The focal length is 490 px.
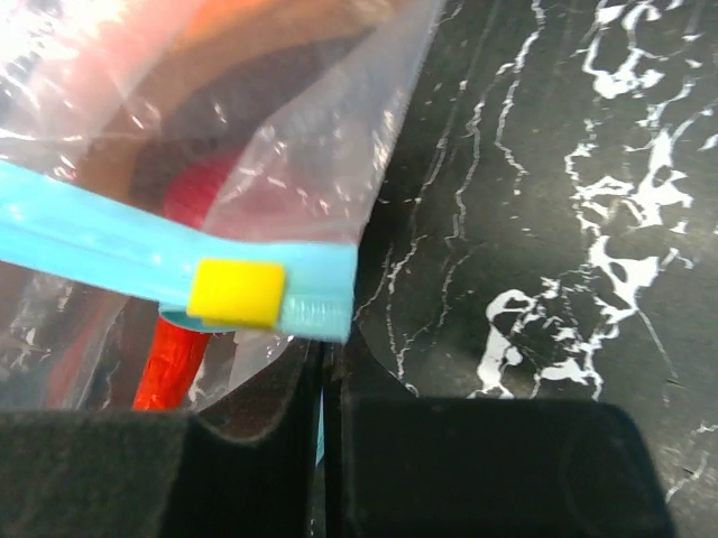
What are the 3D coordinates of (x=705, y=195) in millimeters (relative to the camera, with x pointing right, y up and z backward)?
(140, 30, -197)

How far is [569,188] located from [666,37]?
0.071 meters

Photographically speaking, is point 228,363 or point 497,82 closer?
point 228,363

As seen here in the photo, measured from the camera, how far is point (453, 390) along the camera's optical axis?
24.1 cm

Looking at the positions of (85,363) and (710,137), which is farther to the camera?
(85,363)

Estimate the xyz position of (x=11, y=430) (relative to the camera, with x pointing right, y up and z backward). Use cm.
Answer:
(-2.4, -1.1, -3.3)

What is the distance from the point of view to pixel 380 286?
0.837 ft

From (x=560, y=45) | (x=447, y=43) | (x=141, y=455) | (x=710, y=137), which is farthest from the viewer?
(x=447, y=43)

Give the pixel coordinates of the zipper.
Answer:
(90, 241)

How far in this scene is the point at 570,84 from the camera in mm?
217

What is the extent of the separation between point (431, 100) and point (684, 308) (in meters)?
0.147

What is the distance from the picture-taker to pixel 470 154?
0.235m

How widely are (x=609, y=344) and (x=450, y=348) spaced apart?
71 millimetres

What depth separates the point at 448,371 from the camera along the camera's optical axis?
0.242 m

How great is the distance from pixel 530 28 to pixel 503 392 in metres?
0.169

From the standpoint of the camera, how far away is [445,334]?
0.792 feet

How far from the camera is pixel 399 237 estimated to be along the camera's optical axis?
250 mm

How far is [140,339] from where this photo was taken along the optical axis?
0.228m
